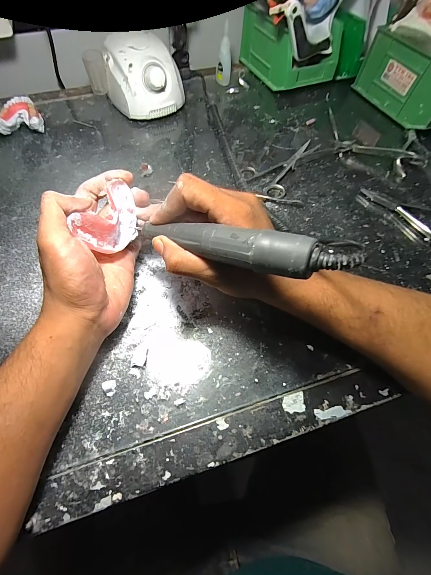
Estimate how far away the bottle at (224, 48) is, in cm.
48.0
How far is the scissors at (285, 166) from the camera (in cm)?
39.3
